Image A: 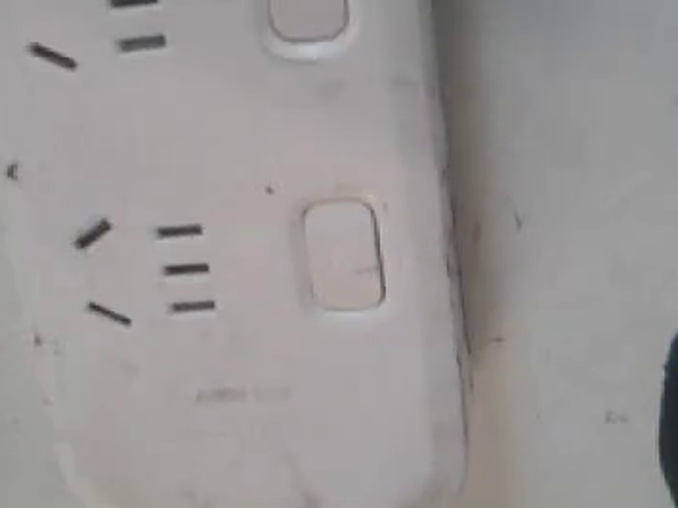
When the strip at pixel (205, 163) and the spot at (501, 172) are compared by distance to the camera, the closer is the strip at pixel (205, 163).
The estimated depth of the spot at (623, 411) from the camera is 178 millimeters.
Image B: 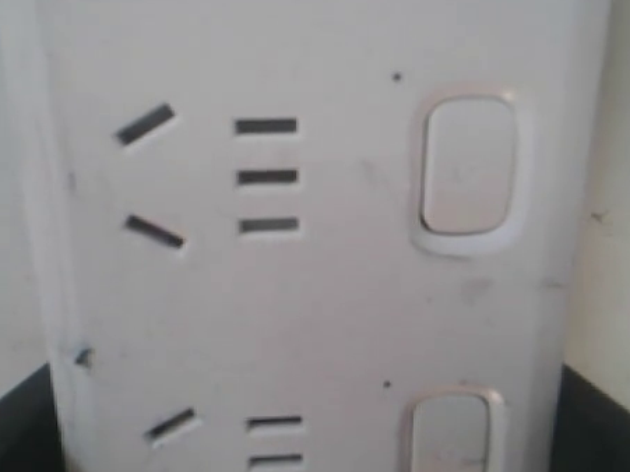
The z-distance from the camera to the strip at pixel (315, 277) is 77 millimeters.
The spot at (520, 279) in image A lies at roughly 170 millimeters from the camera.
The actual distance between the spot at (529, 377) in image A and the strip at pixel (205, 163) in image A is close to 76 millimeters.
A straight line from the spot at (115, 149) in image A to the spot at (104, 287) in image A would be 23 millimeters long.
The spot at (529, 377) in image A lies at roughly 177 millimeters from the camera.
